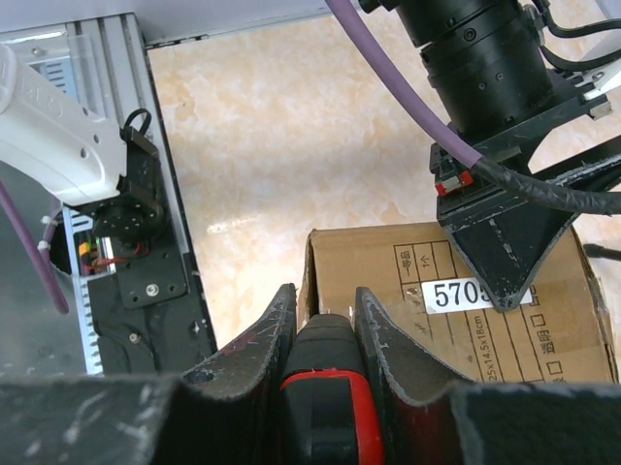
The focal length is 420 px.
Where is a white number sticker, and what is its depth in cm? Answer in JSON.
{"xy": [449, 294], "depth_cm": 25.8}
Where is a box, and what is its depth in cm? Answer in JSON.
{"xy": [543, 341], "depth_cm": 25.4}
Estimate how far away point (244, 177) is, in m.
0.525
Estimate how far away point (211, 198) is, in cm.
51.4
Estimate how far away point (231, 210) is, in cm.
51.1
